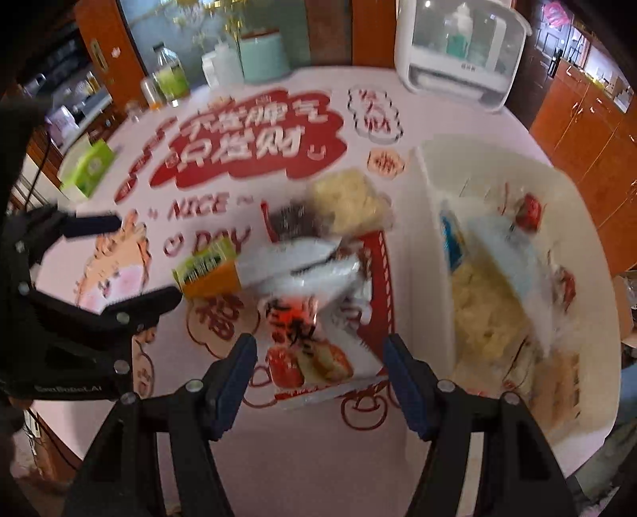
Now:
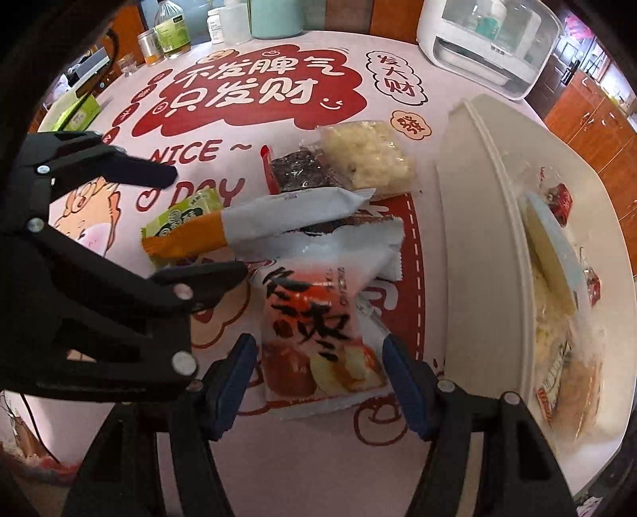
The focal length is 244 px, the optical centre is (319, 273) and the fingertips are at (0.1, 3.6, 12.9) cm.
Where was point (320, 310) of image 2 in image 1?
[298, 322]
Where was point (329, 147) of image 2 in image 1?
[312, 200]
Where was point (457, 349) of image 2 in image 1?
[418, 351]
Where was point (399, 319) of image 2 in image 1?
[372, 331]
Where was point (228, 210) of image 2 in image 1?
[239, 258]
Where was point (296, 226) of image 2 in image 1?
[287, 270]
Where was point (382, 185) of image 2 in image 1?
[354, 228]
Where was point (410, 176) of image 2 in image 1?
[376, 217]
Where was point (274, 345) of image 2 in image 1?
[274, 350]
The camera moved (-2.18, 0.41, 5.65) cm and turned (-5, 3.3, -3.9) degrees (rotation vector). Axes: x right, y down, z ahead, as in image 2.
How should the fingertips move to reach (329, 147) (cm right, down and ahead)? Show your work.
In image 1: (312, 200)
Lens distortion: too large to triangulate
Depth ≈ 17.4 cm
Right of the camera ≈ 0.8 cm
Down from the camera ≈ -10.0 cm
Offset = (right, down, depth) - fingertips = (0.8, -10.0, 17.4) - (0.1, 3.6, 12.9) = (0.7, -13.6, 4.5) cm
Would closing now pinch that exact spot? no
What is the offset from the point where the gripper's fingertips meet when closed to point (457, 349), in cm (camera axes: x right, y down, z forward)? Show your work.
In image 1: (418, 351)
Lens distortion: too large to triangulate
Depth ≈ 13.1 cm
Right of the camera ≈ 8.7 cm
Down from the camera ≈ 4.8 cm
Offset = (right, down, depth) - fingertips = (8.7, 4.8, 13.1) - (0.1, 3.6, 12.9) = (8.6, 1.2, 0.2) cm
Would closing now pinch that exact spot? no
